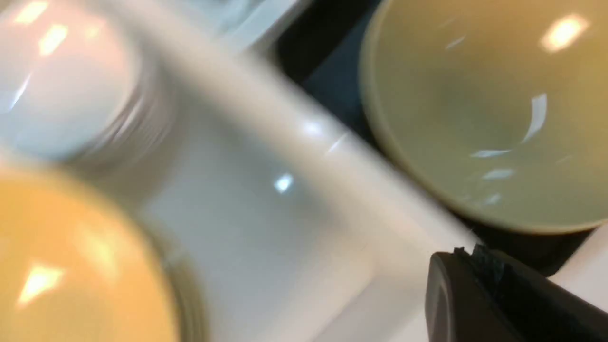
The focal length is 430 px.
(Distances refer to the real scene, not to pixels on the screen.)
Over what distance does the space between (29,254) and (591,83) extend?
430 millimetres

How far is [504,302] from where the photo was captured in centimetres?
9.4

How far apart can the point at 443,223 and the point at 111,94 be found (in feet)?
0.763

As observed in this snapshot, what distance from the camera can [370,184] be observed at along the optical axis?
0.769ft

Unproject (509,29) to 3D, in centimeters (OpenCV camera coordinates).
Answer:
(17.3, -12.5, 36.7)

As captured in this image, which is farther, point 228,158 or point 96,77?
point 228,158

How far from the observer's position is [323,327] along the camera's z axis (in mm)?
349

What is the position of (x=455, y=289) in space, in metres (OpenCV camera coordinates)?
(0.034, 0.025, 0.097)

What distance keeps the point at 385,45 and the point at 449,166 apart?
11.0cm

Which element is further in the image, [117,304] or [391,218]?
[117,304]

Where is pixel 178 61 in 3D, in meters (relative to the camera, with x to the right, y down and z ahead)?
(-0.080, -0.072, 0.268)

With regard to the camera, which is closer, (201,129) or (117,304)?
(117,304)

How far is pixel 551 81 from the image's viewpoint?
362 mm

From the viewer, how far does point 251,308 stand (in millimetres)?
356

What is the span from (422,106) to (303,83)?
0.108 metres

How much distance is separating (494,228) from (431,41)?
16.4cm

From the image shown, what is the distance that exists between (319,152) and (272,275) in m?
0.158

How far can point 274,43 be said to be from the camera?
399mm

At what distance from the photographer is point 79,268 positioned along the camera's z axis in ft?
0.930

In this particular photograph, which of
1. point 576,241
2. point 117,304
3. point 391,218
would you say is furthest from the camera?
point 576,241

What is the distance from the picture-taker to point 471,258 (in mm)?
110

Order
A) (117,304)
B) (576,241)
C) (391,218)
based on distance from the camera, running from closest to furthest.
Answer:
(391,218) < (117,304) < (576,241)

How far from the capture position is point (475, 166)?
35.6cm
